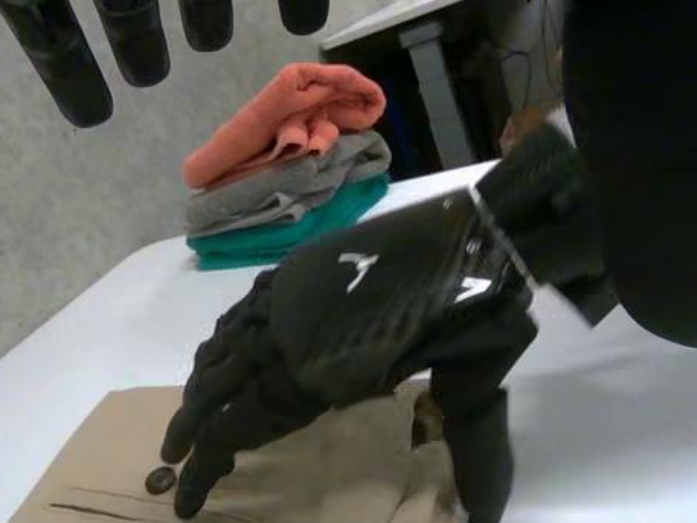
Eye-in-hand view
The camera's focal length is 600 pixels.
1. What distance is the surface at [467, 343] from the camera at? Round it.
22 cm
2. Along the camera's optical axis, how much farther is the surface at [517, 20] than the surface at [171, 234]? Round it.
83 cm
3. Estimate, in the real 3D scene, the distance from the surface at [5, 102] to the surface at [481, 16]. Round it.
155 cm
